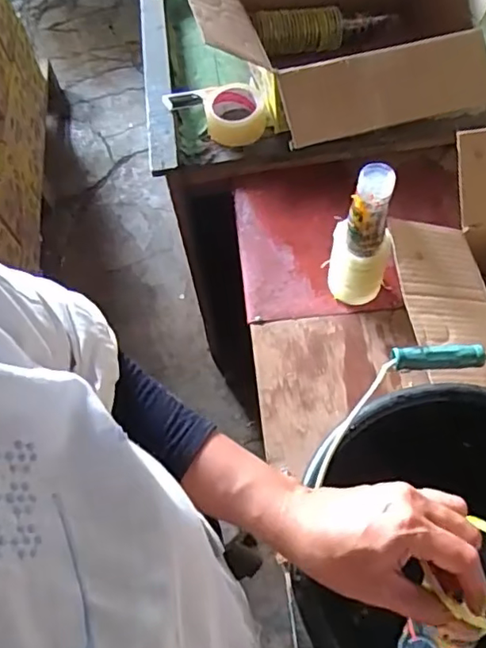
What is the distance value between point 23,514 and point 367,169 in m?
0.533

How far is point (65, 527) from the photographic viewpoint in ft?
0.774

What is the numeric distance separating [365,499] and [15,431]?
0.235 meters

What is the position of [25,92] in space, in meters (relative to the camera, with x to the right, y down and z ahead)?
(-0.632, -0.674, 1.599)

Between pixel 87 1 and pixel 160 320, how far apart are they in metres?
1.508

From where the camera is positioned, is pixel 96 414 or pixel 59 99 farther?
pixel 59 99

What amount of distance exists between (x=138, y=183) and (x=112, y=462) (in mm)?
1627

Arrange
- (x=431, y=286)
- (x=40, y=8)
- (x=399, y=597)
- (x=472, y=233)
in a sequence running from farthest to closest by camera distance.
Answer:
(x=40, y=8), (x=472, y=233), (x=431, y=286), (x=399, y=597)

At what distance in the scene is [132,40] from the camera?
6.420ft

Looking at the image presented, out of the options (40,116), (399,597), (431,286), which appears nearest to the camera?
(399,597)

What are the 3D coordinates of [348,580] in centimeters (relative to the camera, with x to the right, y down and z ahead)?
(6.5, 15.5, 36.9)

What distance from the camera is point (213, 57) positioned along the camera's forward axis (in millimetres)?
995

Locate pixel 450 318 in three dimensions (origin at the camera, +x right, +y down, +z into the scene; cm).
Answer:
(22.5, -0.7, 61.3)

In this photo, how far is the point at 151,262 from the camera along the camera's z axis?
1628mm

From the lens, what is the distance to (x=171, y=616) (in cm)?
24.6

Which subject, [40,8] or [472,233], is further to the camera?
[40,8]

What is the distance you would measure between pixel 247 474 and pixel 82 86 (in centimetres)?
196.3

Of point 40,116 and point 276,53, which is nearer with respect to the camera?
point 276,53

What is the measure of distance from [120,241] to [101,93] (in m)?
0.668

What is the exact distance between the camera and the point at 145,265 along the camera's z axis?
162.2 centimetres

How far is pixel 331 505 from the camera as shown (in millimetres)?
384

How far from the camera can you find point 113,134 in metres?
1.900

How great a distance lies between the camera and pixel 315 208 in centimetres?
88.2
